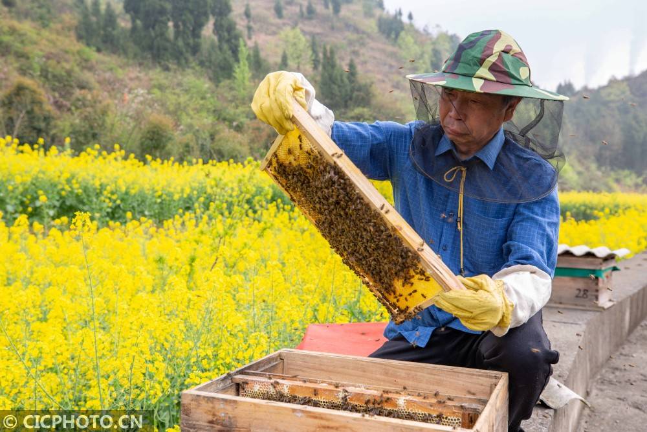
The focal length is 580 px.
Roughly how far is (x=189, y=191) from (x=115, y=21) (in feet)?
120

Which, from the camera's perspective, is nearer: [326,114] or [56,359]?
[326,114]

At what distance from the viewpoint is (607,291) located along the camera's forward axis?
19.1 ft

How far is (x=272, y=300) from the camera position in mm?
3836

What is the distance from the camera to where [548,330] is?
4652mm

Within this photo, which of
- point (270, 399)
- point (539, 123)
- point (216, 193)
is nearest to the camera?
point (270, 399)

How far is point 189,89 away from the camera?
38.2 m

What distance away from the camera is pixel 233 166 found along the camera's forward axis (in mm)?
12195

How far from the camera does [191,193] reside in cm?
1179

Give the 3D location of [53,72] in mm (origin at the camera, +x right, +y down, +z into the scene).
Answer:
(-14599, -7728, 31125)

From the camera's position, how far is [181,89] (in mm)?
38438

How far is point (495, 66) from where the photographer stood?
2.37 metres

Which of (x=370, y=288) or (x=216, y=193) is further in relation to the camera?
(x=216, y=193)

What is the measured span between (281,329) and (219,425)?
7.24 ft

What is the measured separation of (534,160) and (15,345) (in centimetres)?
306

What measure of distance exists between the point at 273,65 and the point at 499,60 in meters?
57.8

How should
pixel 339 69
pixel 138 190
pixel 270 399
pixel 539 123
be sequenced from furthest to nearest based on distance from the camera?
pixel 339 69 → pixel 138 190 → pixel 539 123 → pixel 270 399

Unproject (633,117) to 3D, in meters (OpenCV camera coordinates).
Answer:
(27.33, -8.68, 50.84)

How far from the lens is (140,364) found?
3068mm

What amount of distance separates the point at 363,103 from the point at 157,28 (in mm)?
21163

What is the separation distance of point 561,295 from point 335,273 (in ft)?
8.57

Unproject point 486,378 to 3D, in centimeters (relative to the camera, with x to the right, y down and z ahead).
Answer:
(62, 62, 221)
